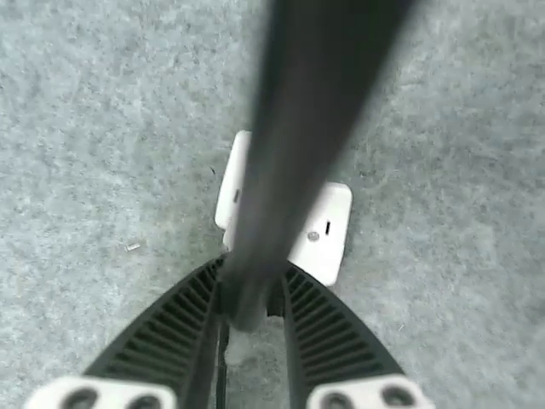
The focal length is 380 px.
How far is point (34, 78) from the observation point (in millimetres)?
211

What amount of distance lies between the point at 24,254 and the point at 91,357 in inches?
2.98

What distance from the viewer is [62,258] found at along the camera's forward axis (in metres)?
0.232

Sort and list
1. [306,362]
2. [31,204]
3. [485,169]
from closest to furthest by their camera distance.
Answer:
1. [306,362]
2. [485,169]
3. [31,204]

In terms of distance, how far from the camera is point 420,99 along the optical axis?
0.182m

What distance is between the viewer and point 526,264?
192 mm

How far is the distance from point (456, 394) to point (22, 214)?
26.8 cm

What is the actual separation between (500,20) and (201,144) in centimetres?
15.1

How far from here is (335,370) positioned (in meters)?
0.086

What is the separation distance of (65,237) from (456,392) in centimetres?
23.9

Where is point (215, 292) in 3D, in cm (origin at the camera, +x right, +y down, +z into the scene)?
(-1.9, 2.6, 11.5)

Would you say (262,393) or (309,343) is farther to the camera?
(262,393)

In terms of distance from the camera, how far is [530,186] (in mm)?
184

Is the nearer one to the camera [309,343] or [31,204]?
[309,343]

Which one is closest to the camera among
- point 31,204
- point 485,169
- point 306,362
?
point 306,362

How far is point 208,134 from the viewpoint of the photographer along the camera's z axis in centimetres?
20.3

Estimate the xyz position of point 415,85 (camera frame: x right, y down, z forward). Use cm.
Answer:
(6.3, -5.6, 18.0)

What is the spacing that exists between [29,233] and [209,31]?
0.525ft

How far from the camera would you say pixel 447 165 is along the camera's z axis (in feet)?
0.615

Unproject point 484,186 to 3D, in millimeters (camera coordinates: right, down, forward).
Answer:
(99, -9, 187)

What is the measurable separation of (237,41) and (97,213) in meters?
0.125

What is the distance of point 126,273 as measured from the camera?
8.98 inches
